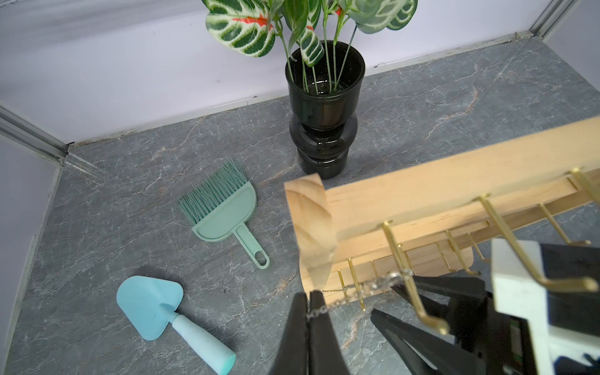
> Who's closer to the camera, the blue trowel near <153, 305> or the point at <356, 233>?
The point at <356, 233>.
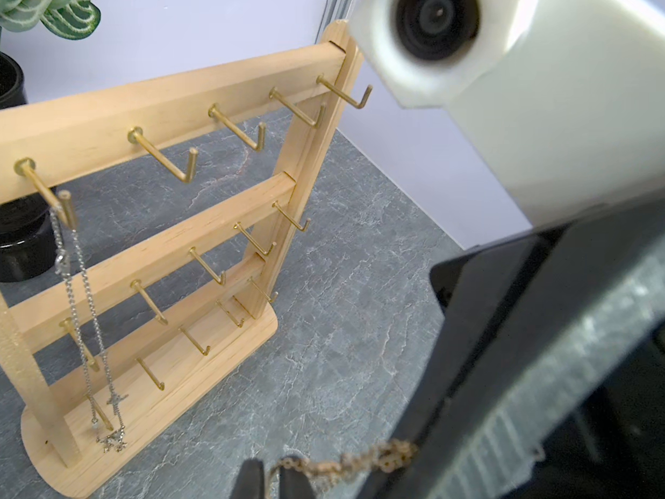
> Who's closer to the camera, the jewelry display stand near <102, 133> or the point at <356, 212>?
The jewelry display stand near <102, 133>.
